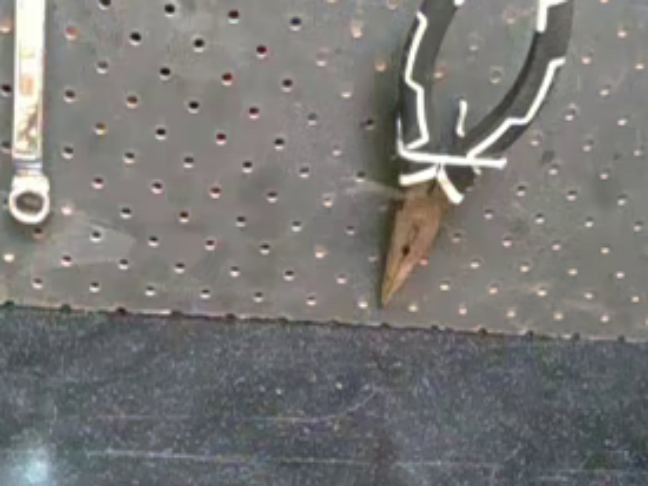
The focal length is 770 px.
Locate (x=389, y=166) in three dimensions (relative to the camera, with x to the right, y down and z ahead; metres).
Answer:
(0.029, -0.035, 0.349)

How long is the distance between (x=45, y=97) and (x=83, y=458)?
0.146 meters

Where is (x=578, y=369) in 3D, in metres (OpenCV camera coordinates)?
(0.125, 0.062, 0.389)

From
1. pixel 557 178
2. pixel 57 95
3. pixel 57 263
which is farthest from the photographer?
pixel 557 178

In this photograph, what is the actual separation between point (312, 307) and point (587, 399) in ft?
0.446

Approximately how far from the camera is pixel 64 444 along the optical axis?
0.937ft

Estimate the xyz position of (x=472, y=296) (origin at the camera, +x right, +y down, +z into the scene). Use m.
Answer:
(0.073, 0.026, 0.389)

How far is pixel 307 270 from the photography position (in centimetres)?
36.7

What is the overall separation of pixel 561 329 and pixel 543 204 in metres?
0.074

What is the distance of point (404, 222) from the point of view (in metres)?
0.356

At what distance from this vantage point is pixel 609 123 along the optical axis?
358mm

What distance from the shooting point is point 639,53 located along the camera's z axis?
0.344 metres

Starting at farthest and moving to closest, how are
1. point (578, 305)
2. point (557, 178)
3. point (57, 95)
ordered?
1. point (578, 305)
2. point (557, 178)
3. point (57, 95)

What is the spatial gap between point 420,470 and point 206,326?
0.119 meters

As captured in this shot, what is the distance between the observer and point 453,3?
0.284 m

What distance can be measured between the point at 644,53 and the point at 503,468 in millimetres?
189

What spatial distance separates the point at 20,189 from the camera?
32.1 cm

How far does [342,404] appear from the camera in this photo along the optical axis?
334 millimetres

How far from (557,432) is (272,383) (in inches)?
5.01

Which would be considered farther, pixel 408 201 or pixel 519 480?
pixel 408 201

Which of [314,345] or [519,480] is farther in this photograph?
[314,345]

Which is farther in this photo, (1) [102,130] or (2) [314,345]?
(2) [314,345]

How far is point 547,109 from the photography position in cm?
34.9
